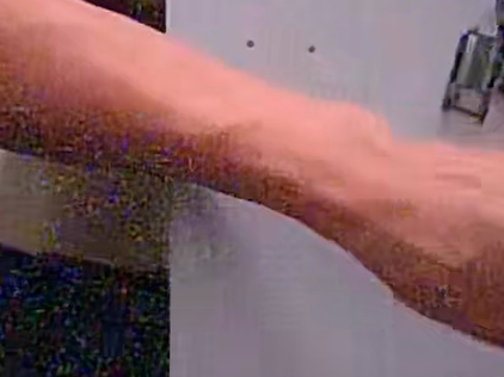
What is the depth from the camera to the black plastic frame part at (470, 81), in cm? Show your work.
Edges: (485, 33), (463, 113)
Real size across the view ≈ 3.6 cm
Size in pixels = √((485 - 463)² + (113 - 33)²) = 83 px
Focal length ≈ 820 px
Depth = focal length × real size / size in pixels = 820 × 3.6 / 83 = 35.6 cm
